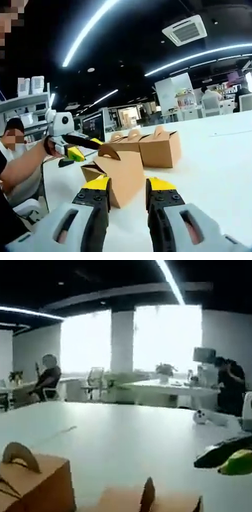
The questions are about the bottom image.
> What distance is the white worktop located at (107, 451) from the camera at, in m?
0.492 meters
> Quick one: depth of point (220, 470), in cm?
19.8 centimeters
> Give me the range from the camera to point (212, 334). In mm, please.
4242 millimeters
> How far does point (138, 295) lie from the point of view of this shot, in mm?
4687 millimeters
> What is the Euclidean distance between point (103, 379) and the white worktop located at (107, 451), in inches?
175.5 inches
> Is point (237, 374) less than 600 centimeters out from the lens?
Yes
